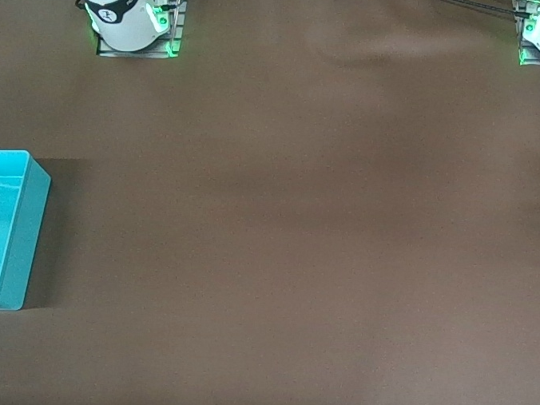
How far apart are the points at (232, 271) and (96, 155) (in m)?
0.421
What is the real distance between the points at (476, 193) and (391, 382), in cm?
44.4
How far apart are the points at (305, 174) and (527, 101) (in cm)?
54.2
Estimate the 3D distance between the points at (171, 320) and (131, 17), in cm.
69.8
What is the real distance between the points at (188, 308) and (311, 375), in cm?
28.5
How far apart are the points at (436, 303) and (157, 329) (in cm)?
56.4
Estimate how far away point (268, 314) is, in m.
1.054
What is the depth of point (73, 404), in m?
0.994
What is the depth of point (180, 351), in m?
1.030
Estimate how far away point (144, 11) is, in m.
1.199
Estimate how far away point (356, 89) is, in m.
1.210
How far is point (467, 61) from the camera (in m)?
1.238
